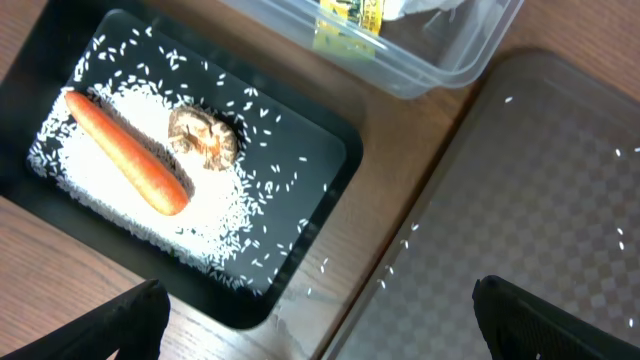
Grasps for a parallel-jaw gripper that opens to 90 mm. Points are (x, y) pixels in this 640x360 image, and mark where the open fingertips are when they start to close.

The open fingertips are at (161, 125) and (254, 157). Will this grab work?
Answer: Yes

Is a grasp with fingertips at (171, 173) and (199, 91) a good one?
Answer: No

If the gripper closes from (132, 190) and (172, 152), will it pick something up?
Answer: Yes

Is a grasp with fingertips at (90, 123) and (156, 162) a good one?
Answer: No

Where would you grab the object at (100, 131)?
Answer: [[112, 169], [153, 132]]

